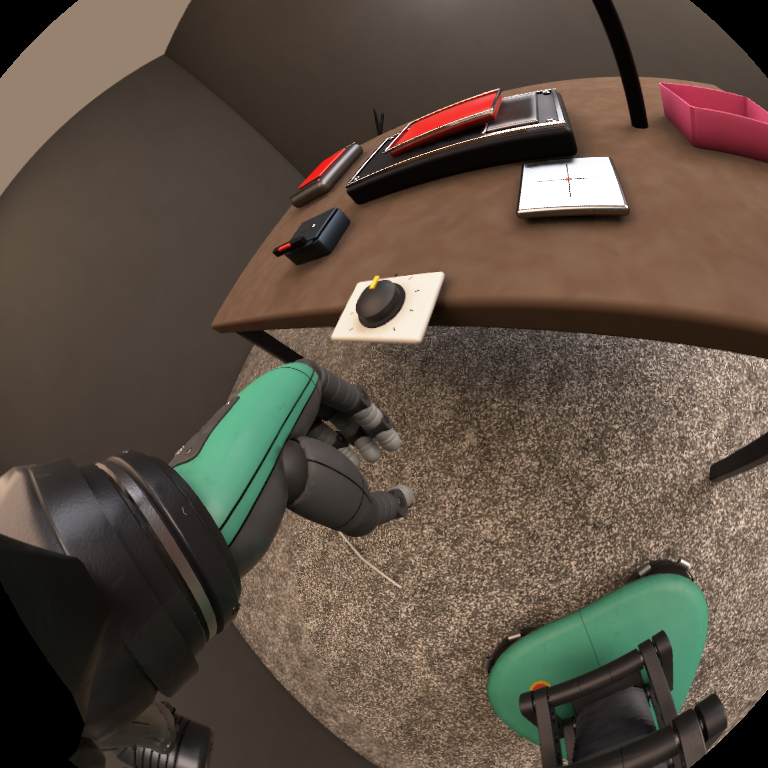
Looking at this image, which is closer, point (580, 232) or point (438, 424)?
point (580, 232)

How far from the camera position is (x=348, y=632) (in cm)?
86.9

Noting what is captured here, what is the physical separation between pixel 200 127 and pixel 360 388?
3004 mm

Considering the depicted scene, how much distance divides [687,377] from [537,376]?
561 millimetres

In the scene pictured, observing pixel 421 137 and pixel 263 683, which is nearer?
pixel 421 137

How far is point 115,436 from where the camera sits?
151.6 centimetres

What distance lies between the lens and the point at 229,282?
210.9 centimetres

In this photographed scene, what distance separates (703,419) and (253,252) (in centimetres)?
298.2

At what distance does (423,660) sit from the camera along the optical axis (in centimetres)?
68.4

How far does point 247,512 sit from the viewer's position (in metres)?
0.07

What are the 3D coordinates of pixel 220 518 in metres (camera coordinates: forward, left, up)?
(0.062, 0.041, -0.034)

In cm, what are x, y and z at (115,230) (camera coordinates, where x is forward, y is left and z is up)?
(128.9, 192.9, 110.3)

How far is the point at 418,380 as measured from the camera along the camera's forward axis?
122.6 centimetres

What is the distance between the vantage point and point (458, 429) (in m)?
1.03

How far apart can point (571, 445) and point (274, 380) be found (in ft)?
3.05

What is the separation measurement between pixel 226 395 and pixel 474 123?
8.053 ft

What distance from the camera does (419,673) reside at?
661 millimetres

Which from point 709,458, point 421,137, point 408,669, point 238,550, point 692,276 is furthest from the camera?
point 408,669

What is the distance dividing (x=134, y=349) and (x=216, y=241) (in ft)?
3.51

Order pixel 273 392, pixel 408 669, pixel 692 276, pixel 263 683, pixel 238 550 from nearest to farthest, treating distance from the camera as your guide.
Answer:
pixel 238 550 → pixel 273 392 → pixel 692 276 → pixel 408 669 → pixel 263 683

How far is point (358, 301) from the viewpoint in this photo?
1.031 ft

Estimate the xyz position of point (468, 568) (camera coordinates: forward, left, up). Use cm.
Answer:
(78.5, -26.8, -58.4)

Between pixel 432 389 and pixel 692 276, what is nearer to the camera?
pixel 692 276
